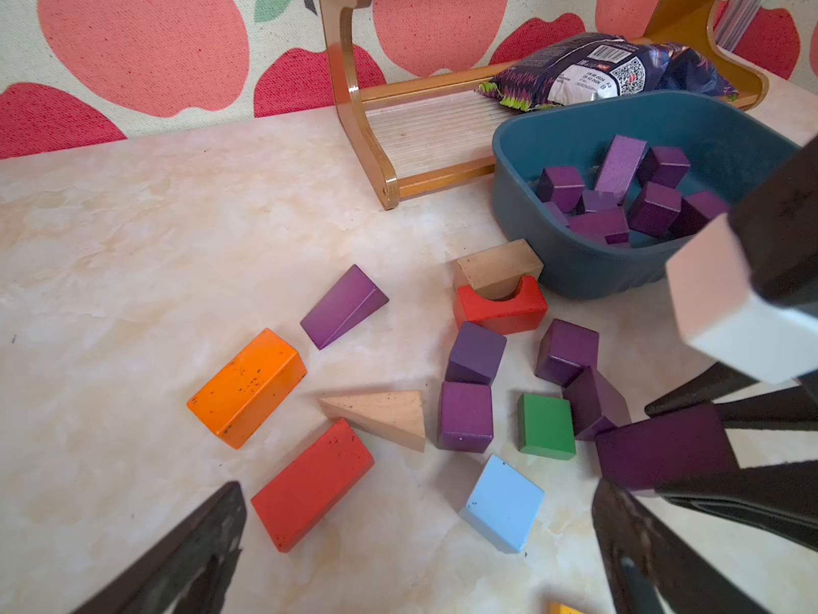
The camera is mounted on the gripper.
Between the claim that the orange block at (248, 389) is further left than the green cube at (545, 412) and the claim that the green cube at (545, 412) is further left than the orange block at (248, 389), which is correct, the second claim or the first claim?
the first claim
Starting at the orange block at (248, 389) in the picture, which horizontal direction leads away from the green cube at (545, 412), right or left?
left
Which side of the red block at (313, 482) needs a block so the light-blue block at (504, 504) can't slide sideways into it, right or left, from the camera's view?
right
With y measured upward from the image's bottom edge, which of the red block at (313, 482) or the orange block at (248, 389) comes first when sorting by y descending?
the orange block
